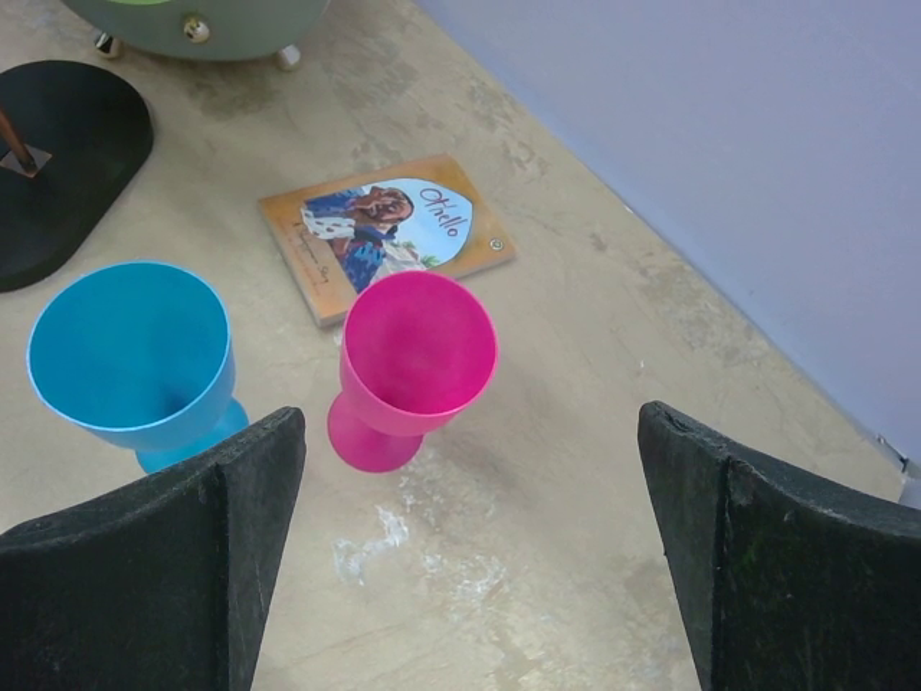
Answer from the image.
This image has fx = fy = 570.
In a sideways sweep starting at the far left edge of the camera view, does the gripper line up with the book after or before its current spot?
before
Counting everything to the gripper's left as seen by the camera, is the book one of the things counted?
yes
